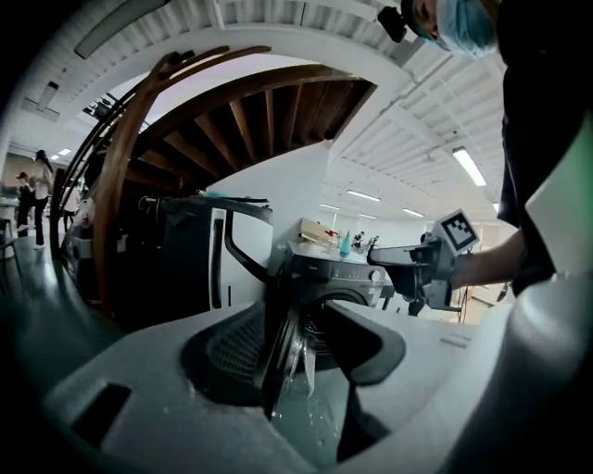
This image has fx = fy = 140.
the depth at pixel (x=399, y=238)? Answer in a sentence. In camera coordinates, pixel (x=399, y=238) has a depth of 5.88 m.
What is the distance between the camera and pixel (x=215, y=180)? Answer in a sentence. Pixel (x=215, y=180) is at a depth of 1.78 m.
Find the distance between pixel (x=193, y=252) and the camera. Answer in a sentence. The camera sees pixel (x=193, y=252) at a depth of 0.65 m.
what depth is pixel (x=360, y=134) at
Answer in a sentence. The distance from the camera to pixel (x=360, y=134) is 1.59 m.
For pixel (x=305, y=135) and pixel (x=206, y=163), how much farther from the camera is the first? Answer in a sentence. In this image, pixel (x=305, y=135) is behind pixel (x=206, y=163) by roughly 0.39 m.
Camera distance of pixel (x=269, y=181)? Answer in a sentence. In camera coordinates, pixel (x=269, y=181) has a depth of 1.96 m.
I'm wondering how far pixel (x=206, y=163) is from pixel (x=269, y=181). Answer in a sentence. The direct distance between pixel (x=269, y=181) and pixel (x=206, y=163) works out to 0.89 m.
